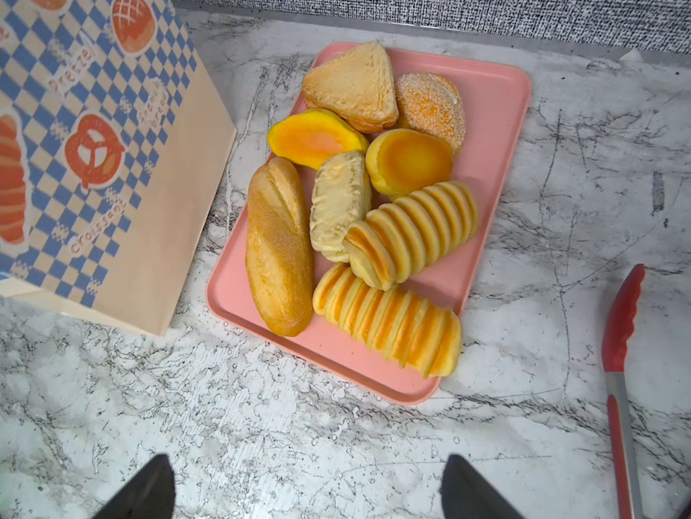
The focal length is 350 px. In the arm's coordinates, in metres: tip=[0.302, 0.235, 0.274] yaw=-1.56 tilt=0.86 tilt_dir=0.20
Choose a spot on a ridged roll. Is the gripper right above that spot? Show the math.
Ridged roll: at (401, 325)
Spot straight below the gripper: (364, 438)
Error right in the image ≈ 0.042 m
Error up in the image ≈ 0.090 m
Image right, in the arm's axes = (cos(yaw), sin(yaw)) = (cos(-1.56), sin(-1.56)) = (0.011, -1.000)
Image up, in the arm's axes = (-sin(yaw), cos(yaw)) = (1.000, 0.011)
Move = error right × image right + error up × image up = 0.042 × (0.011, -1.000) + 0.090 × (1.000, 0.011) = (0.090, -0.041) m
New position = tip + move = (0.302, 0.235) + (0.090, -0.041) = (0.392, 0.194) m
Length of the move = √(0.090² + (-0.041)²) = 0.099 m
Lined up (within 0.02 m)? 0.099 ≥ 0.02, so no
